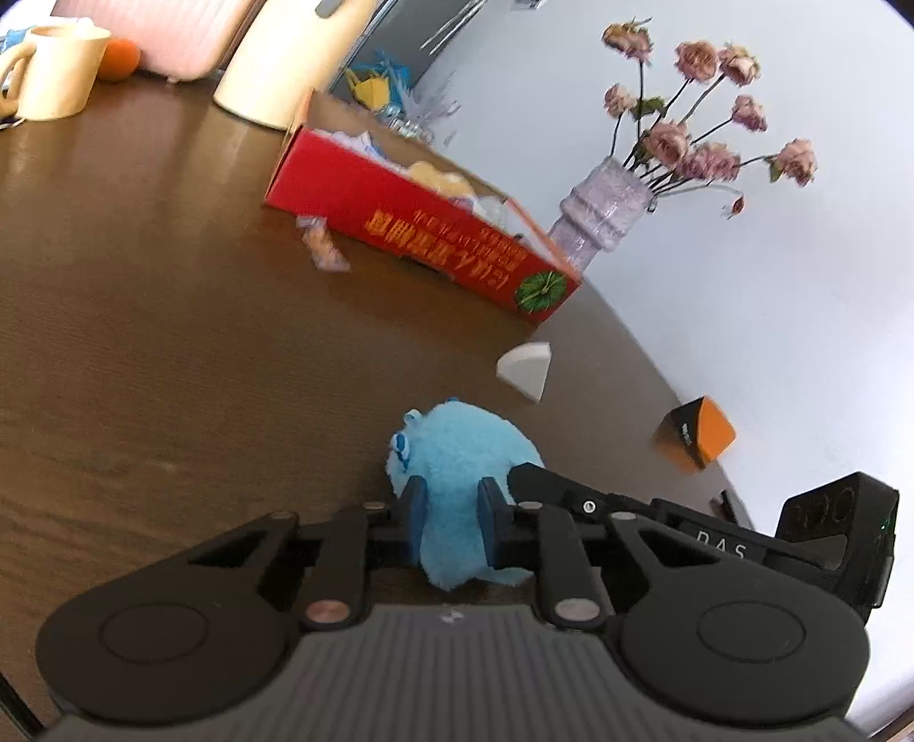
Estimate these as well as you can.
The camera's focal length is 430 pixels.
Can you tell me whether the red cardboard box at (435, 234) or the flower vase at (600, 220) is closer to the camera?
The red cardboard box is nearer.
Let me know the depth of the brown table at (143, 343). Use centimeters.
It's roughly 15.0 cm from the lens.
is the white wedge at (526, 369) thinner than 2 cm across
No
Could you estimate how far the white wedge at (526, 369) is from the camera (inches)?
Roughly 12.7 in.
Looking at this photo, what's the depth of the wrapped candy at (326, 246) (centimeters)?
Maybe 27.7 cm.
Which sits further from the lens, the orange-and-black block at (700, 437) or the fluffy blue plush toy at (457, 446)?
The orange-and-black block, by depth.
